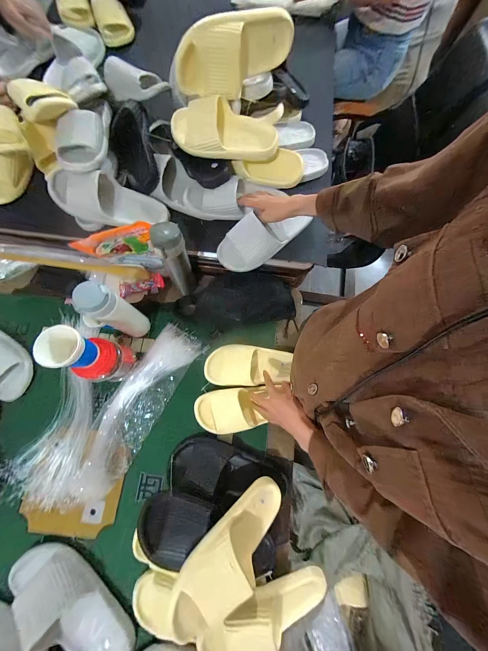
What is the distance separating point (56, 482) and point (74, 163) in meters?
0.727

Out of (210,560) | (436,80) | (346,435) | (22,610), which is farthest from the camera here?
(436,80)

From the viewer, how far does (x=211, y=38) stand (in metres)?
0.438

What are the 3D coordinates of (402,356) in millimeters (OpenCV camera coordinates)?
(150, 29, 217)

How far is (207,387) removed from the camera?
598mm

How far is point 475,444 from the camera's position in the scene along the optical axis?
14.6cm

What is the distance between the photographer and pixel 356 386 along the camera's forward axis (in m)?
0.276

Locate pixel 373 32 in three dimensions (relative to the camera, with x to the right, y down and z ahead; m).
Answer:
(0.548, -1.242, 0.973)

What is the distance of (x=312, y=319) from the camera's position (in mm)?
428

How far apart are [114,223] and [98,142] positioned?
18.7cm

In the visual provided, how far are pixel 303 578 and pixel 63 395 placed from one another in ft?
2.264

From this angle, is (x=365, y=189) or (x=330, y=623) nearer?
(x=365, y=189)

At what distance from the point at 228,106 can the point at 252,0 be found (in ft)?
2.627

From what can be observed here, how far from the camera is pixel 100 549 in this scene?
0.517 meters

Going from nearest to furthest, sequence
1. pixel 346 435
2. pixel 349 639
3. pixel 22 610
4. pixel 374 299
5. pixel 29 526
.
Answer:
1. pixel 374 299
2. pixel 346 435
3. pixel 22 610
4. pixel 29 526
5. pixel 349 639

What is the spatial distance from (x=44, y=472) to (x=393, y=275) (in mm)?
796

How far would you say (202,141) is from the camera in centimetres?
52.0

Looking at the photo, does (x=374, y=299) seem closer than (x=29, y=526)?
Yes

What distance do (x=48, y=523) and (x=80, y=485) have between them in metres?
0.117

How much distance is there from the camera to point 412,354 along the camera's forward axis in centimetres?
20.7

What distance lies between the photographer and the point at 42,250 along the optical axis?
25.53 inches

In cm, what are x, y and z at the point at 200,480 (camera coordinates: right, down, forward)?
(-9.3, 33.0, 48.7)

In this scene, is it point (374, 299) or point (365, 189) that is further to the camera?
point (365, 189)
